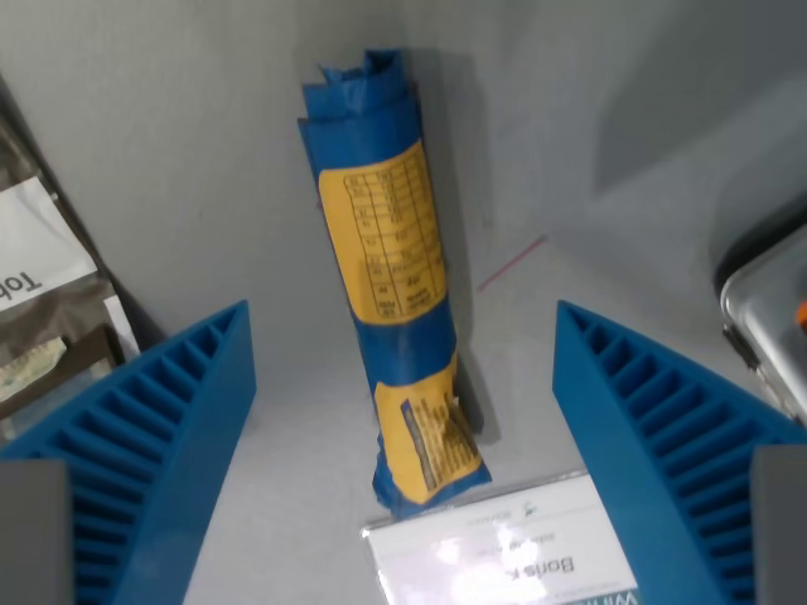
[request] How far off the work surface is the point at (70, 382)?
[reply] 18 millimeters.
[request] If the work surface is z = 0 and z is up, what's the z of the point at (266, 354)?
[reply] 0 millimeters.
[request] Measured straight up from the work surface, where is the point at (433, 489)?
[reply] 29 millimeters.
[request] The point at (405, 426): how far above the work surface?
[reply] 32 millimeters.
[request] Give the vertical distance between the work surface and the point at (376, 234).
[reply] 33 millimeters.
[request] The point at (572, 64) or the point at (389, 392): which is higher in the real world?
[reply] The point at (389, 392).
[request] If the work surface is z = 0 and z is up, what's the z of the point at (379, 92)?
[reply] 31 millimeters.
